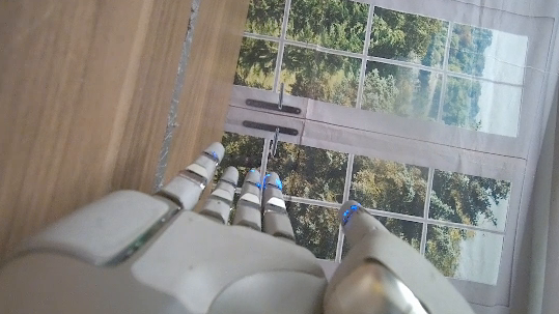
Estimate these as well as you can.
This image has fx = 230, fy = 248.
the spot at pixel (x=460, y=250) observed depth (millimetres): 534
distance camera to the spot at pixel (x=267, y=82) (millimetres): 537
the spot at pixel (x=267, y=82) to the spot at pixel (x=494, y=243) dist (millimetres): 640
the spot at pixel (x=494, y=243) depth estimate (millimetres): 537
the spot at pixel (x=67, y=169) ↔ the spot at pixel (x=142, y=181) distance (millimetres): 84
